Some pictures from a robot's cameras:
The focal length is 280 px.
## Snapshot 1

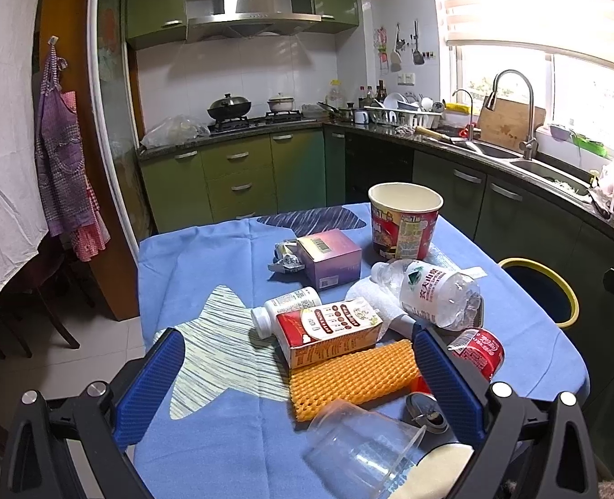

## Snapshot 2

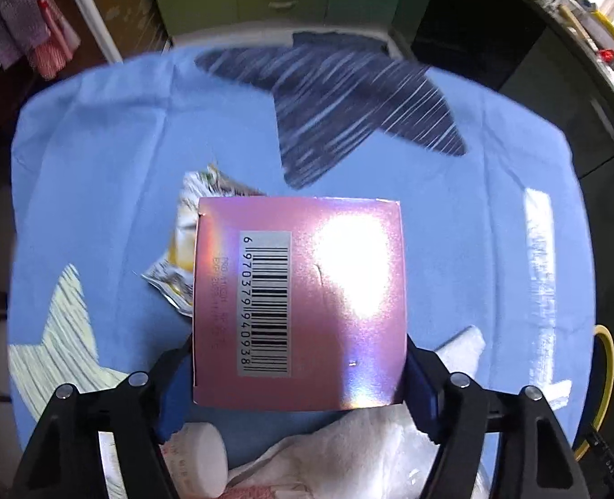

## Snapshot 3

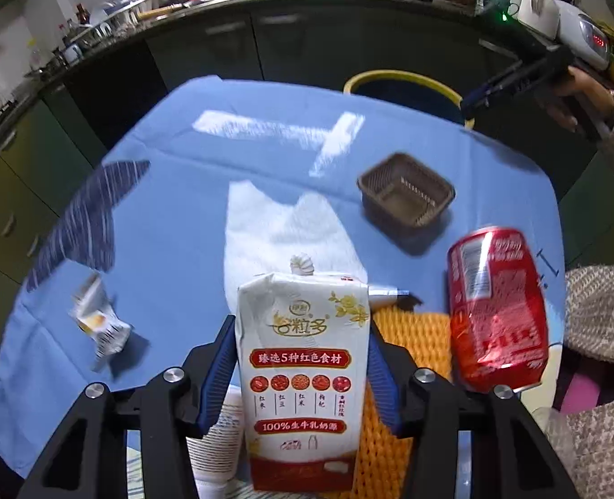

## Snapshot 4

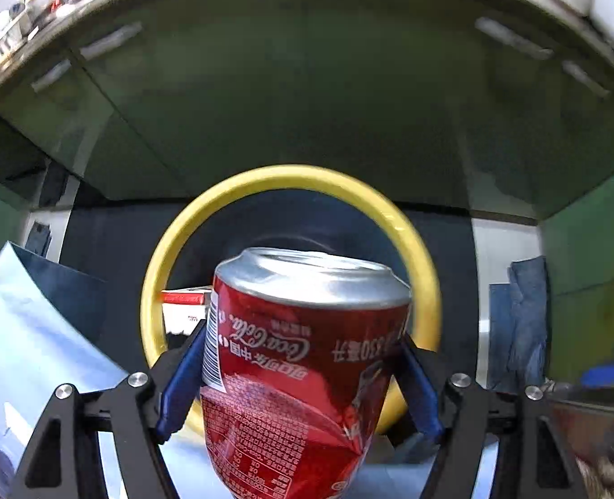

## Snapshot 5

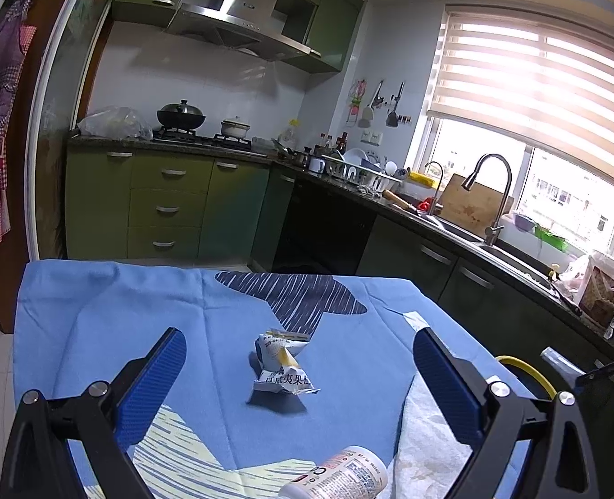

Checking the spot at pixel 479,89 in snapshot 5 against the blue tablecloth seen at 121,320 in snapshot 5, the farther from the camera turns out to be the spot at pixel 479,89 in snapshot 5.
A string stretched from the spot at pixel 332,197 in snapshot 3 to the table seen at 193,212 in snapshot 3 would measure 13.4 cm.
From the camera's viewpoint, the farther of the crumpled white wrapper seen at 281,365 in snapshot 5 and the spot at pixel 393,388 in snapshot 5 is the spot at pixel 393,388 in snapshot 5.
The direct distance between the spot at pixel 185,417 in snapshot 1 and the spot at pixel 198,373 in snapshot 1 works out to 6.2 cm.
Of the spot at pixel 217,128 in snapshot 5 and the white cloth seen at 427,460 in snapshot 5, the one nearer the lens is the white cloth seen at 427,460 in snapshot 5.
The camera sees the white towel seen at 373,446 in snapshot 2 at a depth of 12.0 cm.
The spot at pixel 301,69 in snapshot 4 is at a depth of 37.5 cm.
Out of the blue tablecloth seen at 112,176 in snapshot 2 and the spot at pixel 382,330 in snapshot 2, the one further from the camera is the blue tablecloth seen at 112,176 in snapshot 2.
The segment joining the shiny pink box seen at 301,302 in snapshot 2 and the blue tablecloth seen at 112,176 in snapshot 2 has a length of 18.5 cm.
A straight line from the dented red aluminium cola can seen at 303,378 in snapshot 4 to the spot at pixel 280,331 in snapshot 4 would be 1.5 cm long.
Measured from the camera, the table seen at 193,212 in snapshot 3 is 25.3 cm away.
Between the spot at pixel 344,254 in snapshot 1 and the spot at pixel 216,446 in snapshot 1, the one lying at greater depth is the spot at pixel 344,254 in snapshot 1.
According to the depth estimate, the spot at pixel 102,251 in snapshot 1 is 109.6 cm from the camera.
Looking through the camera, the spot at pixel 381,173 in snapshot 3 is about 22.6 cm away.
